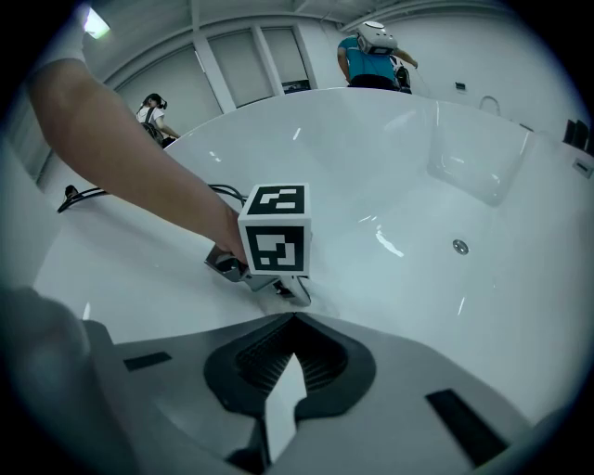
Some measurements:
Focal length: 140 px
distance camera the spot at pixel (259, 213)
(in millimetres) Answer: 112 millimetres
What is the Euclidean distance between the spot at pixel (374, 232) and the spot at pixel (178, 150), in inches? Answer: 23 inches
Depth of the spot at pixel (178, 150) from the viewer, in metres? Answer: 0.22 metres
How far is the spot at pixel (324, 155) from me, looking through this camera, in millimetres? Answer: 362 millimetres
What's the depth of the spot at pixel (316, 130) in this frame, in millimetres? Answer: 317 millimetres
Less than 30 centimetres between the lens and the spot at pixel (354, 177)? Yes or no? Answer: no
